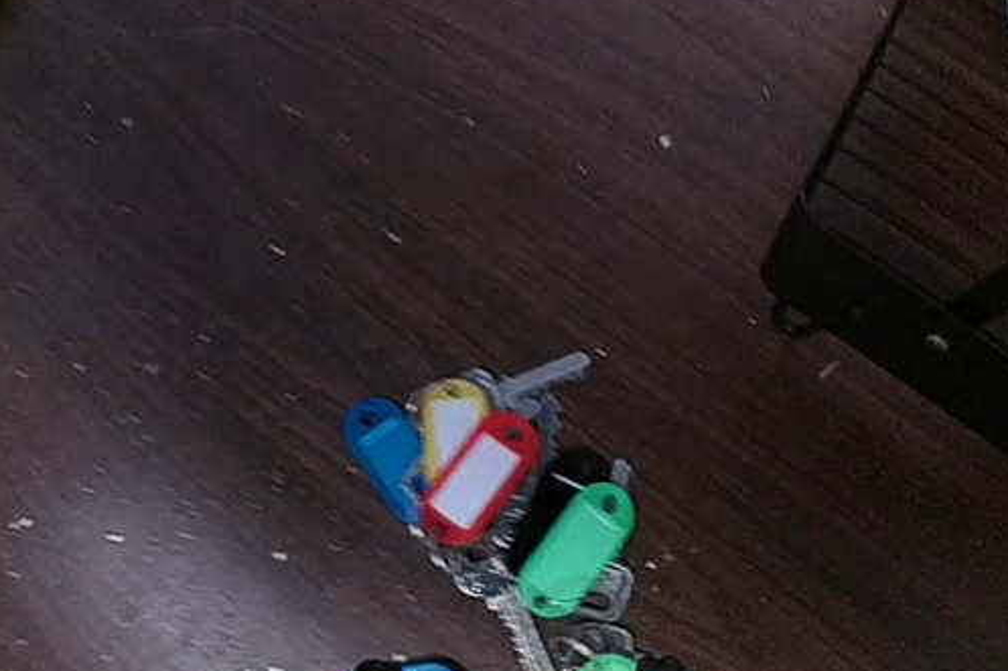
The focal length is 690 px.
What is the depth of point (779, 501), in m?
0.21
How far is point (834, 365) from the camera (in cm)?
22.8
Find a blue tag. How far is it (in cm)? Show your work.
Location: (384, 440)
Opposite edges: (359, 406), (421, 494)
Span in pixels = √((421 - 359)² + (494 - 406)²) = 108 px
Real span ≈ 3.8 cm
Distance from the camera = focal length × real span / span in pixels = 690 × 3.8 / 108 = 24.3 cm
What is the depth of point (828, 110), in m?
0.26
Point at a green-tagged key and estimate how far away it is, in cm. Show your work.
Location: (591, 532)
Opposite edges: (531, 611), (623, 490)
Span in pixels = √((623 - 531)² + (611 - 490)²) = 152 px
Real span ≈ 4.9 cm
Distance from the camera = focal length × real span / span in pixels = 690 × 4.9 / 152 = 22.2 cm
